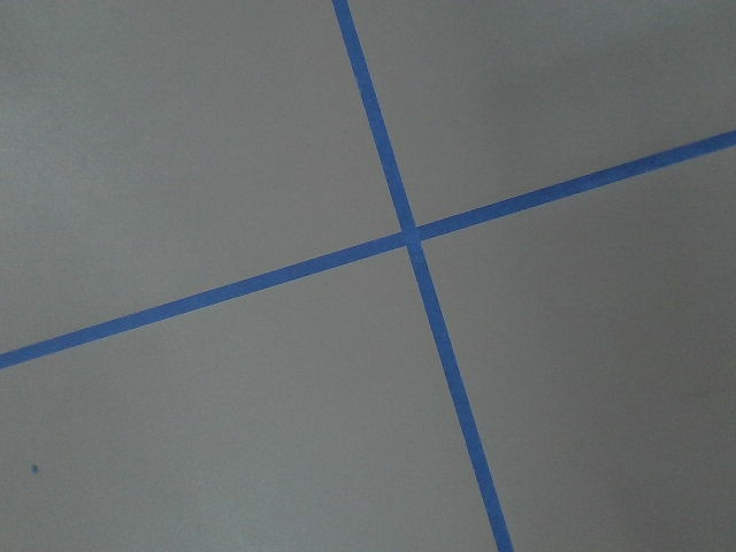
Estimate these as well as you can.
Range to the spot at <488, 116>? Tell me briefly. I'd say 14.0 in.
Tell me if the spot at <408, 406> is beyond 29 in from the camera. no
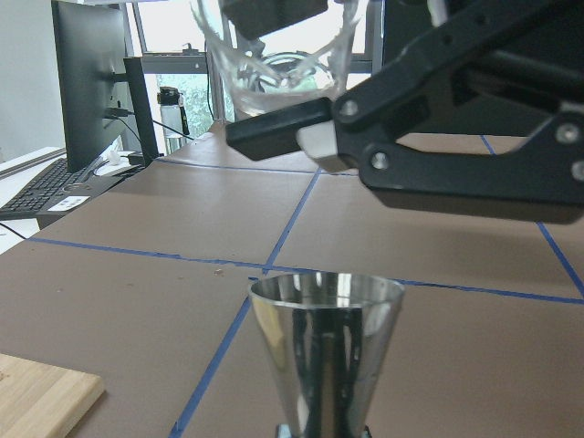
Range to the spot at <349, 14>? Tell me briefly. I'd say 5.6 in.
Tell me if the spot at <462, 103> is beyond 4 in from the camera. yes
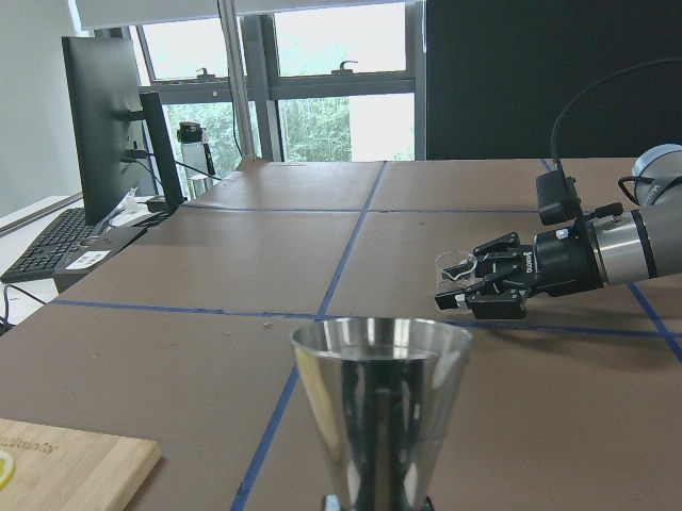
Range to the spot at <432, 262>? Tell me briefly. I'd say 29.8 in.
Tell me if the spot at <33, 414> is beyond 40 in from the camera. no
